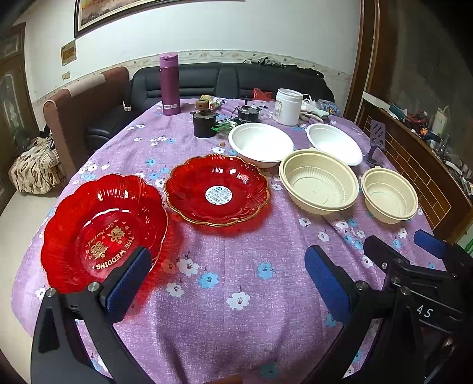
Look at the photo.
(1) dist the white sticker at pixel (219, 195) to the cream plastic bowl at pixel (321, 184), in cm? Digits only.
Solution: 20.1
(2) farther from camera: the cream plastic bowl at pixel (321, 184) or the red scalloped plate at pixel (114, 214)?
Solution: cream plastic bowl
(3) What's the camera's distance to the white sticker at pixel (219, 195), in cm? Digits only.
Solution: 30.5
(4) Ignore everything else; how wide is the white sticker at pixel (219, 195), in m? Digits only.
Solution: 0.044
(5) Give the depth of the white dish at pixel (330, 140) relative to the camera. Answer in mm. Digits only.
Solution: 417
